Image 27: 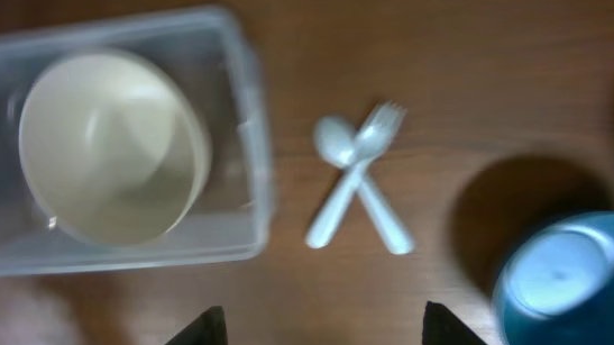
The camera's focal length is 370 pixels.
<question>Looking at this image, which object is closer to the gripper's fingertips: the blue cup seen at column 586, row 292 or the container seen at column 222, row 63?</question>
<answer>the container</answer>
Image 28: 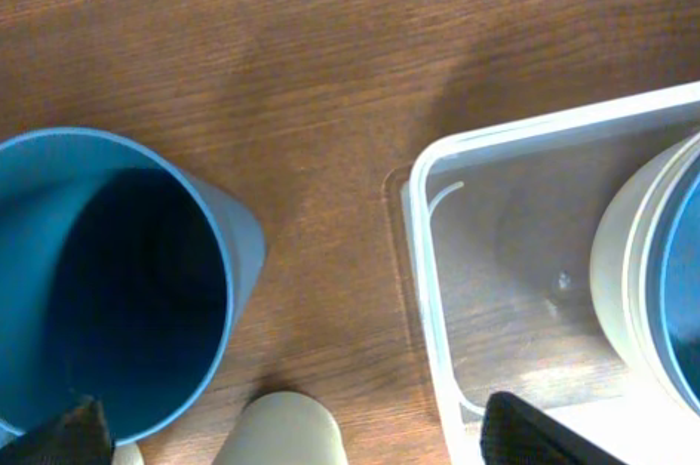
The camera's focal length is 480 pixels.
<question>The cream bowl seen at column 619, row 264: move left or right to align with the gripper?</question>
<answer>left</answer>
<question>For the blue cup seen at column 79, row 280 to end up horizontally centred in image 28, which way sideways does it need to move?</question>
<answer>right</answer>
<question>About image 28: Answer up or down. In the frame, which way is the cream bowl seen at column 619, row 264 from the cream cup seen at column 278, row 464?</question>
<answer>up</answer>
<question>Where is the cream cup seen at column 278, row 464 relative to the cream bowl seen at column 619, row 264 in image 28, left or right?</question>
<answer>left</answer>
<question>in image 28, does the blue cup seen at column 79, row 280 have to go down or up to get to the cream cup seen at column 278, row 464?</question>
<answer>down</answer>
